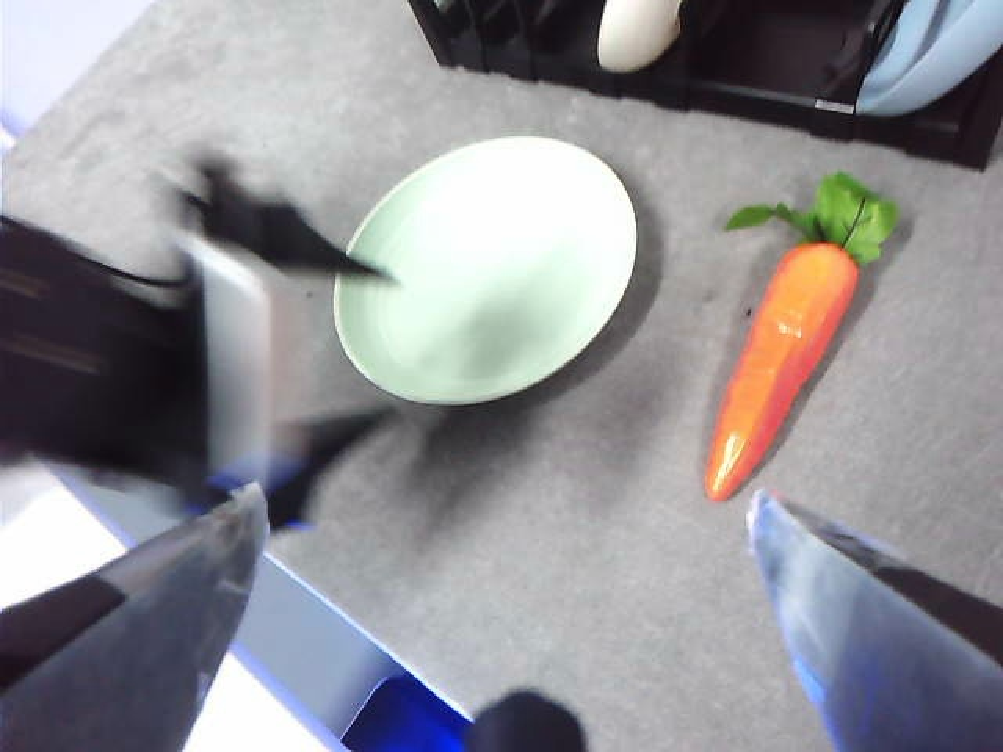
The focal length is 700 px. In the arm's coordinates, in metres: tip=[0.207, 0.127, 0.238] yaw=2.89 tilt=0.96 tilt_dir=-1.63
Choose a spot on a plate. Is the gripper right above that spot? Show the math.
Plate: at (506, 242)
Going straight down, the gripper lands at: (644, 692)
Error right in the picture ≈ -0.064 m
Error up in the picture ≈ 0.278 m
Picture right, in the arm's axes = (cos(yaw), sin(yaw)) = (cos(2.89), sin(2.89)) = (-0.969, 0.249)
Picture up, in the arm's axes = (-sin(yaw), cos(yaw)) = (-0.249, -0.969)
Move = error right × picture right + error up × picture up = -0.064 × (-0.969, 0.249) + 0.278 × (-0.249, -0.969) = (-0.007, -0.285) m
New position = tip + move = (0.207, 0.127) + (-0.007, -0.285) = (0.200, -0.158) m
Length of the move = √((-0.007)² + (-0.285)²) = 0.285 m
Lined up (within 0.02 m)? 0.285 ≥ 0.02, so no
